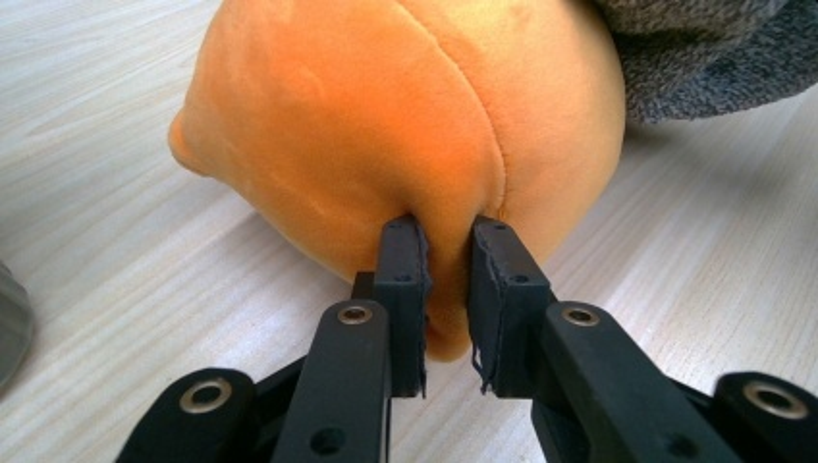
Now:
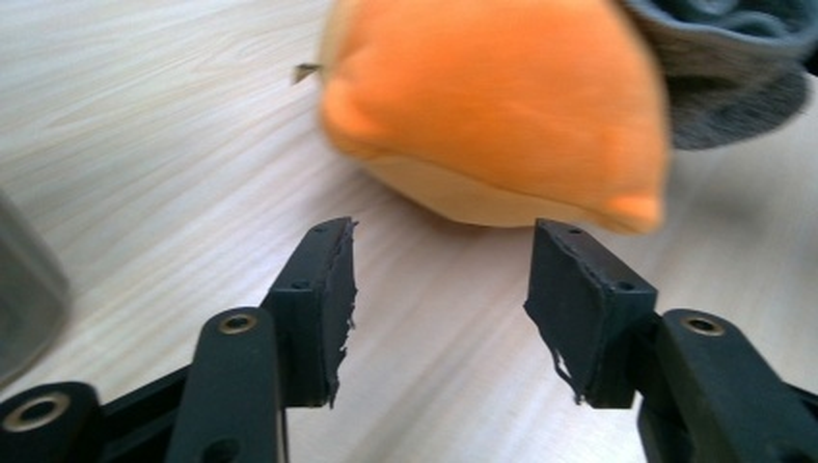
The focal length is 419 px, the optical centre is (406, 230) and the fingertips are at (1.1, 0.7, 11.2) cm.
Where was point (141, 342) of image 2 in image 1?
[110, 374]
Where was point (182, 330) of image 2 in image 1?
[154, 361]
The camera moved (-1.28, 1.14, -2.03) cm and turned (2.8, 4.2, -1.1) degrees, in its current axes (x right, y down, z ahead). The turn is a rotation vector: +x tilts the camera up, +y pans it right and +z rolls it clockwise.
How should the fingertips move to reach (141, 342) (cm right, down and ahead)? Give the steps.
Same point in image 1: (110, 374)
Lens distortion: small
Corrected for the turn = (110, 374) rotated by (-2.8, -4.2, 1.1) degrees = (52, 400)
Disparity in x = 52 - 141 = -89 px
Pixels from centre = 52 - 406 = -354 px
Depth = (focal length · move right - pixels from centre · move ahead) / disparity = (419 · (-1.28) - (-354) · (-2.03)) / (-89) = (-536.32 - 718.62) / (-89) = -1254.94 / (-89) = 14.1 cm
Right of the camera = (x - centre x) · depth / focal length = (141 - 406) · 14.1 / 419 = -8.9 cm
Down from the camera = (y - centre y) · depth / focal length = (342 - 230) · 14.1 / 419 = 3.8 cm
Offset = (right, down, depth) - fingertips = (-8.9, 3.8, 14.1) - (1.1, 0.7, 11.2) = (-10.0, 3.1, 2.9) cm
Would the fingertips close on that exact spot? no
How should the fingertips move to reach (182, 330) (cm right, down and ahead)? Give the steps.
Same point in image 1: (154, 361)
Lens distortion: small
Corrected for the turn = (154, 361) rotated by (-2.8, -4.2, 1.1) degrees = (102, 386)
Disparity in x = 102 - 182 = -80 px
Pixels from centre = 102 - 406 = -304 px
Depth = (focal length · move right - pixels from centre · move ahead) / disparity = (419 · (-1.28) - (-304) · (-2.03)) / (-80) = (-536.32 - 617.12) / (-80) = -1153.44 / (-80) = 14.4 cm
Right of the camera = (x - centre x) · depth / focal length = (182 - 406) · 14.4 / 419 = -7.7 cm
Down from the camera = (y - centre y) · depth / focal length = (330 - 230) · 14.4 / 419 = 3.4 cm
Offset = (right, down, depth) - fingertips = (-7.7, 3.4, 14.4) - (1.1, 0.7, 11.2) = (-8.8, 2.7, 3.2) cm
Would the fingertips close on that exact spot? no
